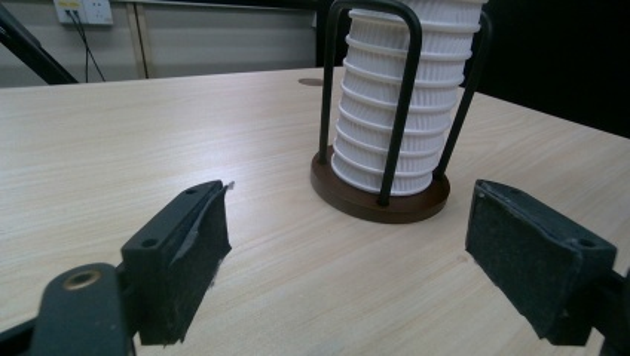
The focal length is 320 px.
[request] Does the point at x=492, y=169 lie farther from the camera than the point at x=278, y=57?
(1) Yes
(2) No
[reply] (2) No
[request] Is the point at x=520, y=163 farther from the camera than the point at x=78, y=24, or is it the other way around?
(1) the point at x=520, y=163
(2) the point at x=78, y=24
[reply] (2) the point at x=78, y=24
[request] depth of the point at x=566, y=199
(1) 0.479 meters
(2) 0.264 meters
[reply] (2) 0.264 meters
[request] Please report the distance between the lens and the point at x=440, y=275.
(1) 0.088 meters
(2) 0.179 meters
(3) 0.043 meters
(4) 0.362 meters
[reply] (2) 0.179 meters
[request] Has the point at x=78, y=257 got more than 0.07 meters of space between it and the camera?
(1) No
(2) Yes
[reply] (2) Yes
